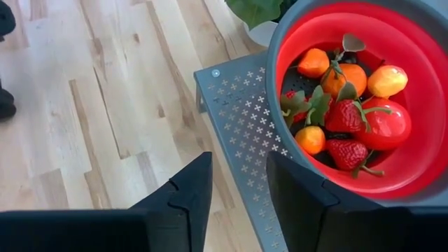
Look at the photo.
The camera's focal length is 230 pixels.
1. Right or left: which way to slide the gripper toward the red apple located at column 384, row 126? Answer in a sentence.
Pretty sure it's right.
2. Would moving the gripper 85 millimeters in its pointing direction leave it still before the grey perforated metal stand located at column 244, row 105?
yep
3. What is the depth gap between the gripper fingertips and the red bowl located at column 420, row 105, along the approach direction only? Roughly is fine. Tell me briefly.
128 millimeters forward.
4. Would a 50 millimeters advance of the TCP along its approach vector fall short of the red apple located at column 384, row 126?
yep
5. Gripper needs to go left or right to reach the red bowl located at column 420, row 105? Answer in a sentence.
The answer is right.
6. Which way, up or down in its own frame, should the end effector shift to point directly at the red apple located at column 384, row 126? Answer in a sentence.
Move down.
